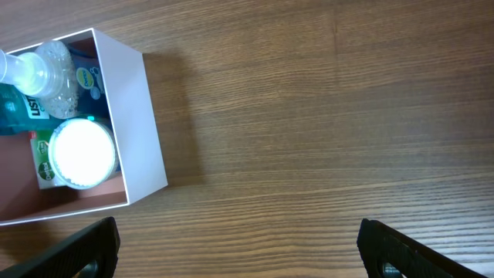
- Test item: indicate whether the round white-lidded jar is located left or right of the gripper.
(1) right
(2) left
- (2) left
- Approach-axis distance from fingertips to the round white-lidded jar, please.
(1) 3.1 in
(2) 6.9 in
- (2) 6.9 in
